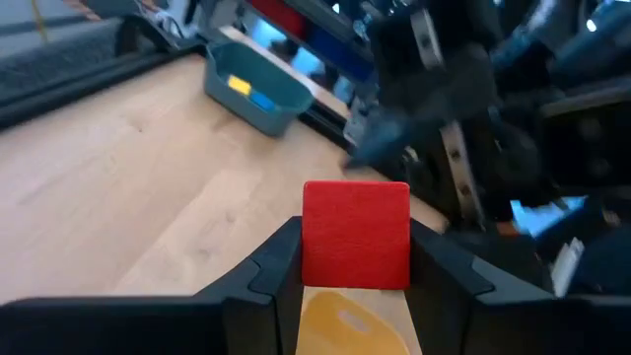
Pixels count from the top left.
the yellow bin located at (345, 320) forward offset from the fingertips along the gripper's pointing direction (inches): 4.8
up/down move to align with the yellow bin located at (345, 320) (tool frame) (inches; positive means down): +6.1
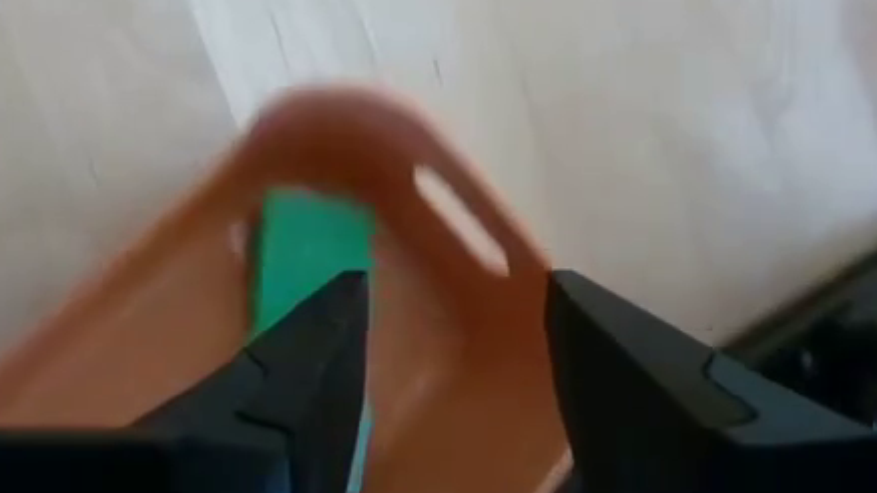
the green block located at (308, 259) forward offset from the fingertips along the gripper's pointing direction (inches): 2.7
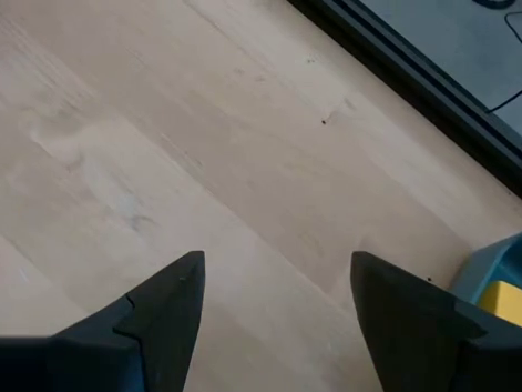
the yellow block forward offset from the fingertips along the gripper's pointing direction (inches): 2.8
